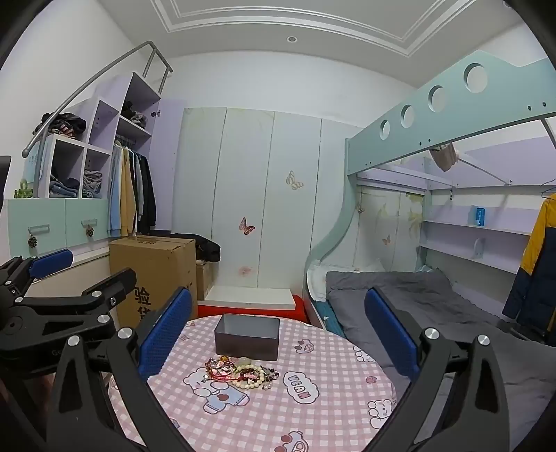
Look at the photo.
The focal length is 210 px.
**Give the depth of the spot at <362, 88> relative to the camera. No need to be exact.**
Roughly 166 centimeters.

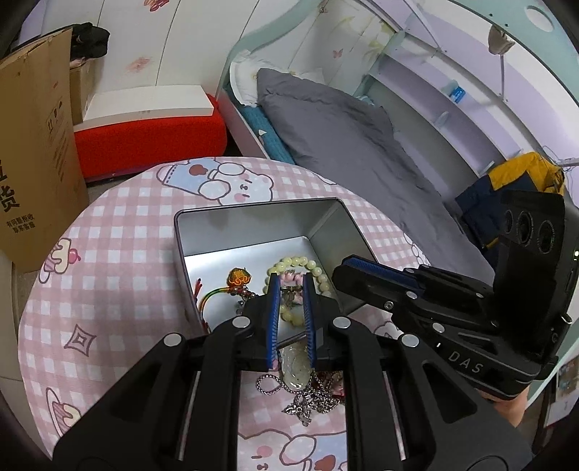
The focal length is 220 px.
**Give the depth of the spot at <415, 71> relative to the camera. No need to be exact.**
Roughly 117 centimeters.

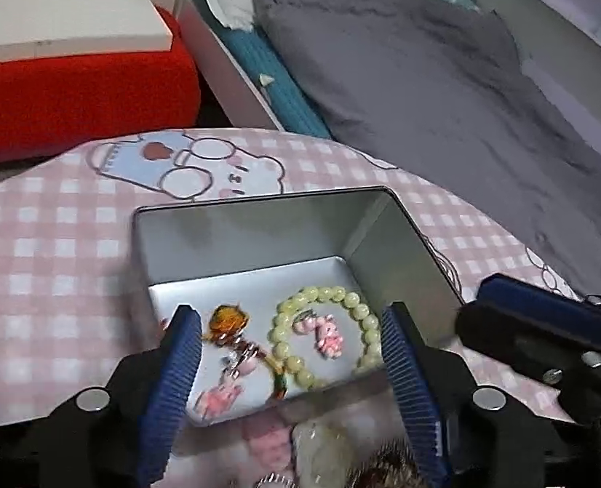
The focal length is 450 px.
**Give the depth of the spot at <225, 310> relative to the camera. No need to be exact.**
Roughly 24 centimeters.

